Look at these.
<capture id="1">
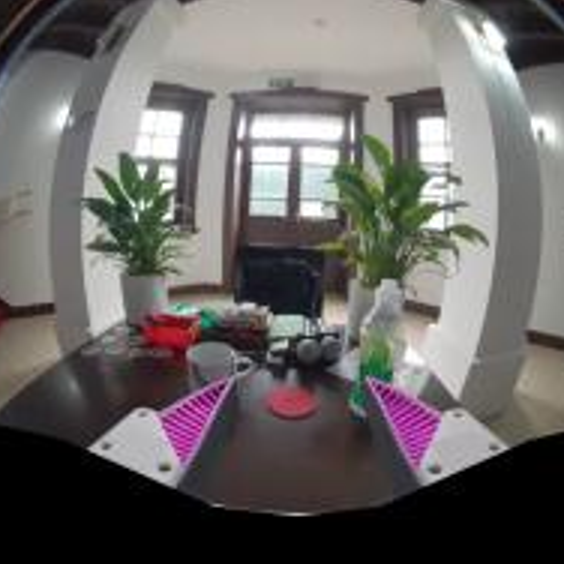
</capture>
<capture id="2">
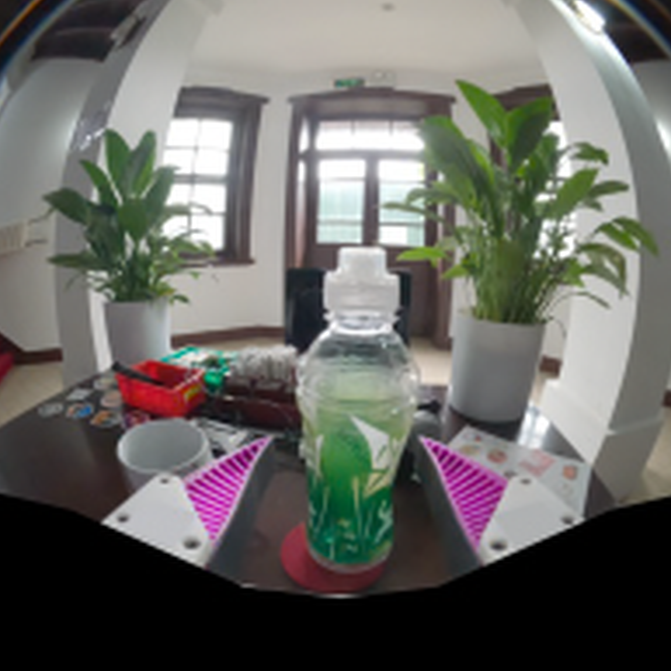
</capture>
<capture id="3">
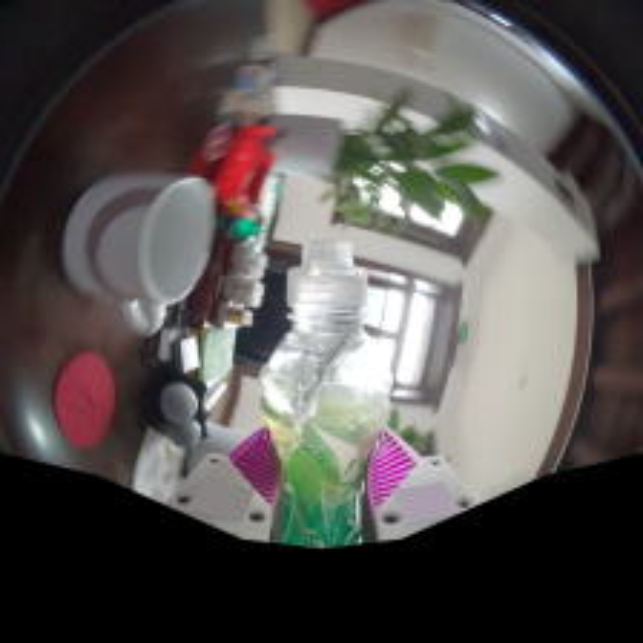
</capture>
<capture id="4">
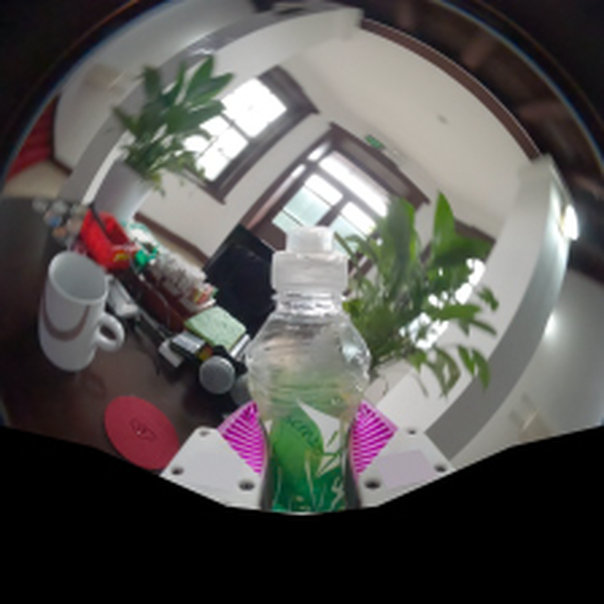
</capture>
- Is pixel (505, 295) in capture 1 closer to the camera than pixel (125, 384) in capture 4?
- no
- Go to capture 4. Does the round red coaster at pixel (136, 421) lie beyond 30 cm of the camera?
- no
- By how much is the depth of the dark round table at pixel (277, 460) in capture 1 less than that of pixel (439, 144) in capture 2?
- 6.7 cm
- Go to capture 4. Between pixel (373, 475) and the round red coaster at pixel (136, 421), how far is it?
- 24.1 cm
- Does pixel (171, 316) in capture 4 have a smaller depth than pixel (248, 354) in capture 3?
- yes
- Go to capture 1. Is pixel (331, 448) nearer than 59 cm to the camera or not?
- yes
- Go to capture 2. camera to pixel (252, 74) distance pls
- 242.7 cm
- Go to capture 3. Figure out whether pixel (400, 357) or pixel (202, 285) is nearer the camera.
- pixel (202, 285)
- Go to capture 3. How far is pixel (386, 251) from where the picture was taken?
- 319.6 cm
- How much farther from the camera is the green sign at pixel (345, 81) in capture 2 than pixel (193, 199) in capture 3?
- 232.6 cm
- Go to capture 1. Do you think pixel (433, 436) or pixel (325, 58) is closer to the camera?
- pixel (433, 436)
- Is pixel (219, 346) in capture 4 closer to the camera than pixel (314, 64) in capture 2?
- yes
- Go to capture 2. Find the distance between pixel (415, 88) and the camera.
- 237.5 cm
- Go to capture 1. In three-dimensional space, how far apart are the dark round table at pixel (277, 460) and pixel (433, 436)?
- 30.8 cm
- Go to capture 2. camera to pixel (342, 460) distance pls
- 14.1 cm
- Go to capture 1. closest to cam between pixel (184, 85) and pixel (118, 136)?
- pixel (118, 136)
